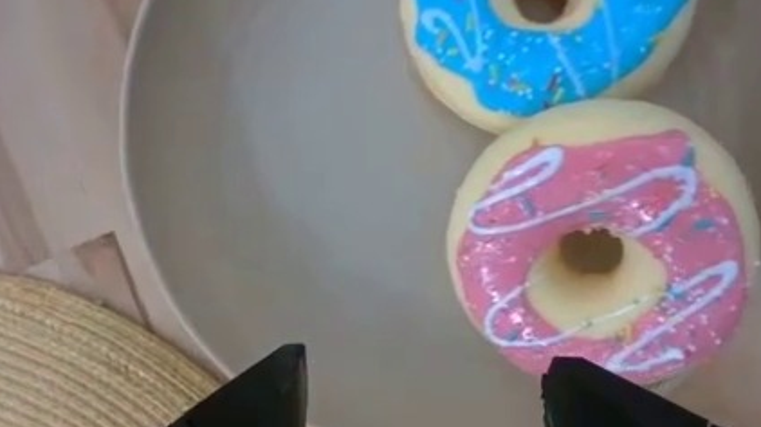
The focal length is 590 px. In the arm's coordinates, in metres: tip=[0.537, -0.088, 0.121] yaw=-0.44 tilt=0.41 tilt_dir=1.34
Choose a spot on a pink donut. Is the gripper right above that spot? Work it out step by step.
Pink donut: at (592, 265)
Spot straight below the gripper: (434, 340)
Gap right in the picture: about 0.045 m
Gap up in the picture: about 0.024 m
Picture right, in the arm's axes = (cos(yaw), sin(yaw)) = (cos(-0.44), sin(-0.44)) = (0.905, -0.426)
Picture up, in the arm's axes = (-sin(yaw), cos(yaw)) = (0.426, 0.905)
Move = gap right * picture right + gap up * picture up = 0.045 * (0.905, -0.426) + 0.024 * (0.426, 0.905) = (0.051, 0.003) m
Goal = tip + move = (0.537, -0.088) + (0.051, 0.003) = (0.588, -0.085) m
Distance to move = sqrt(0.051^2 + 0.003^2) = 0.051 m
Lined up (within 0.02 m)? 0.051 >= 0.02, so no
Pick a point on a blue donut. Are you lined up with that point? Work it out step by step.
Blue donut: at (549, 9)
Spot straight below the gripper: (434, 340)
Gap right in the picture: about 0.037 m
Gap up in the picture: about 0.104 m
Picture right, in the arm's axes = (cos(yaw), sin(yaw)) = (cos(-0.44), sin(-0.44)) = (0.905, -0.426)
Picture up, in the arm's axes = (-sin(yaw), cos(yaw)) = (0.426, 0.905)
Move = gap right * picture right + gap up * picture up = 0.037 * (0.905, -0.426) + 0.104 * (0.426, 0.905) = (0.078, 0.078) m
Goal = tip + move = (0.537, -0.088) + (0.078, 0.078) = (0.615, -0.010) m
Distance to move = sqrt(0.078^2 + 0.078^2) = 0.110 m
Lined up (within 0.02 m)? 0.110 >= 0.02, so no
